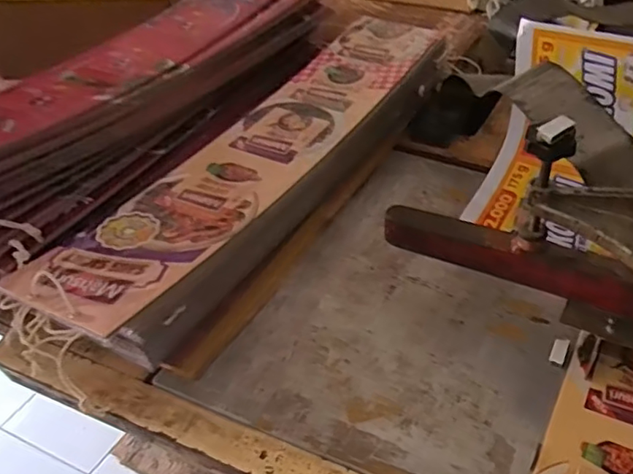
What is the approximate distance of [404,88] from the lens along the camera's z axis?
72.4 cm

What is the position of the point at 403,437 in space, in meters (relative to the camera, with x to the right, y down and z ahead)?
(0.068, 0.157, 0.416)

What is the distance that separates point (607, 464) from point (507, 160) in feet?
1.302

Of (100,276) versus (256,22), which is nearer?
(100,276)

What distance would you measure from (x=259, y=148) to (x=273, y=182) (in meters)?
0.069

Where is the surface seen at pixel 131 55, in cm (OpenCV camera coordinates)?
(-20.0, -19.8, 73.4)

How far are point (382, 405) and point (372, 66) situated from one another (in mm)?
459

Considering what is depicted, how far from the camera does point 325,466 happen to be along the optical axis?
41.2cm

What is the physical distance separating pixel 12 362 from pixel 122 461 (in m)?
1.036

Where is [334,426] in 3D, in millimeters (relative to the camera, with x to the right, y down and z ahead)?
(15, 151, 434)

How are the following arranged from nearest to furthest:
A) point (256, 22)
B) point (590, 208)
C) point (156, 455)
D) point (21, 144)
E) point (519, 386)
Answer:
point (590, 208) < point (519, 386) < point (21, 144) < point (256, 22) < point (156, 455)

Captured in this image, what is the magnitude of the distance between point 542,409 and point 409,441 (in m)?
0.112

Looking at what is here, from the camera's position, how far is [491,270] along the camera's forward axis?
1.480 ft

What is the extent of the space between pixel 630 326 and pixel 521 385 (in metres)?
0.101

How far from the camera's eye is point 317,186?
621mm

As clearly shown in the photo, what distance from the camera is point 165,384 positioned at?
493 mm

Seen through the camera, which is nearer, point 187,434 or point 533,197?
point 533,197

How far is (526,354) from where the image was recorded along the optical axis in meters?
0.461

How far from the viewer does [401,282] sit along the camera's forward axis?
0.547 meters

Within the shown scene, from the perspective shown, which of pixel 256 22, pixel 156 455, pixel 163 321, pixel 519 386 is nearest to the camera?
pixel 519 386

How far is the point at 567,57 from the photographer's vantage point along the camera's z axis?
0.602 meters

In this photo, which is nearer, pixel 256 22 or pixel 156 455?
pixel 256 22

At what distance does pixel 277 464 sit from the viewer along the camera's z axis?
421mm
